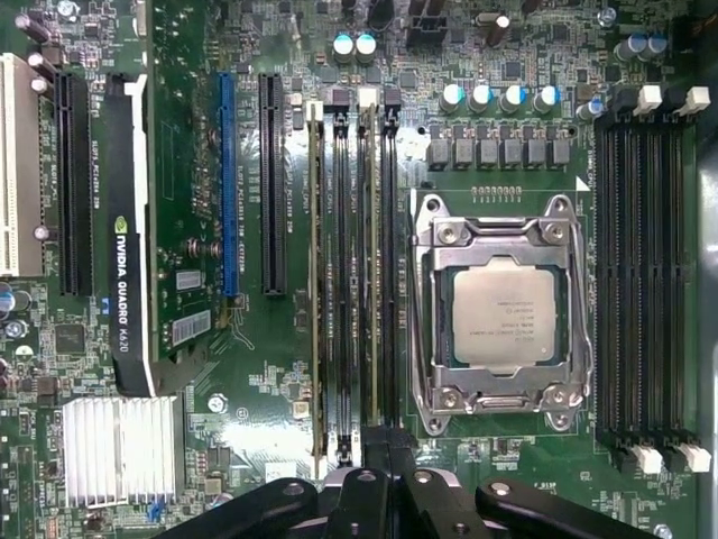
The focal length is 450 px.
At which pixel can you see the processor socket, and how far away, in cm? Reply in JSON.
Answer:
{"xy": [500, 310], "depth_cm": 18.5}

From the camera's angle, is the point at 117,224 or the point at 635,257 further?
the point at 635,257

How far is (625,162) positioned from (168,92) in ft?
0.593

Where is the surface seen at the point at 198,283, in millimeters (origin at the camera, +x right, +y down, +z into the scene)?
(-53, 2, 148)

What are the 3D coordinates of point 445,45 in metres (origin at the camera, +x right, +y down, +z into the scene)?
(0.038, -0.099, 0.190)

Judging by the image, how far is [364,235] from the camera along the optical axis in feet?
0.618

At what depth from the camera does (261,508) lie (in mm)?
98

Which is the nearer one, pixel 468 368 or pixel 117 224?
pixel 117 224

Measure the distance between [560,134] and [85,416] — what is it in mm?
231

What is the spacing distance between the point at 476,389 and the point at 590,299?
64 millimetres

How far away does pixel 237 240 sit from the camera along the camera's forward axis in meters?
0.188

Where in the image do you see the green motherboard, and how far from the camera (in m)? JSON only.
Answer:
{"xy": [279, 371], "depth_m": 0.189}

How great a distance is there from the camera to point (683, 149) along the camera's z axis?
0.193 m

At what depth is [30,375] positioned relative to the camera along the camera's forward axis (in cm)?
18.5

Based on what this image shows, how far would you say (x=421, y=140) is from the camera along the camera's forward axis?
190mm

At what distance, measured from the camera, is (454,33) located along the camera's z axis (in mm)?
190

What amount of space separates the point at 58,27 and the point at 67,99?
0.117ft

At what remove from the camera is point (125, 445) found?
0.582 ft
